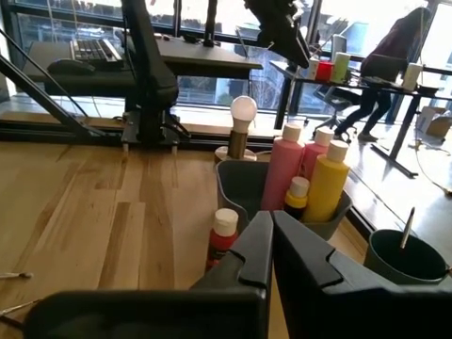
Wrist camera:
If the robot clears objects from left to right in the image, which does it pick first, the small yellow bottle located at (331, 170) or the small red bottle located at (223, 234)? the small red bottle
If I poke the dark cup on its right side, will it slide toward the centre of the photo? yes
To move the dark cup to the centre of the picture, should it be slid right or left? left
